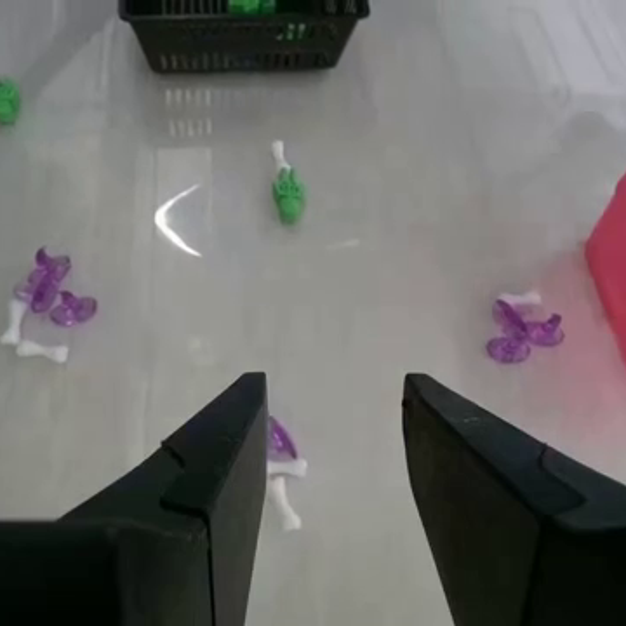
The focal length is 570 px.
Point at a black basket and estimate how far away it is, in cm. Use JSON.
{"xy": [246, 46], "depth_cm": 37.2}
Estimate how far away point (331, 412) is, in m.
0.286
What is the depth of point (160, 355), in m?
0.294
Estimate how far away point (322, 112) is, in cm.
38.6
